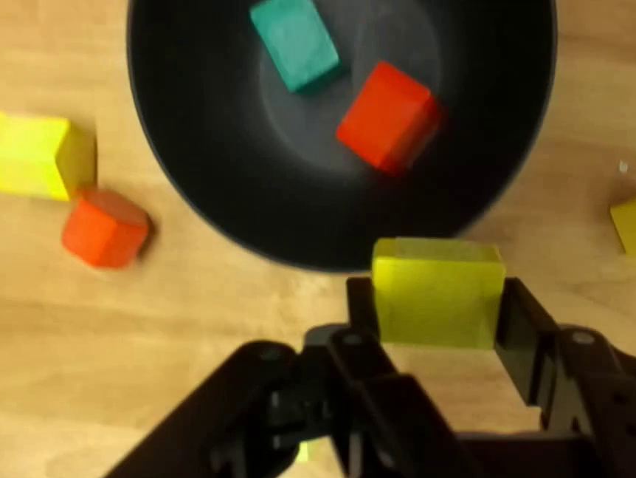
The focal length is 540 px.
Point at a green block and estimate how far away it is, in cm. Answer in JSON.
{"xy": [296, 43], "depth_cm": 23.5}
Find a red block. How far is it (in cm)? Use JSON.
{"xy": [389, 119], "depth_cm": 23.9}
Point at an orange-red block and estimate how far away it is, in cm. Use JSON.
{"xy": [102, 230], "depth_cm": 27.2}
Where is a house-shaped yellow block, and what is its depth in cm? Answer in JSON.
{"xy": [26, 154], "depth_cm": 26.4}
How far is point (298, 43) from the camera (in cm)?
23.4
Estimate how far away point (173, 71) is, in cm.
23.9
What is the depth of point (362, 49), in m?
0.270
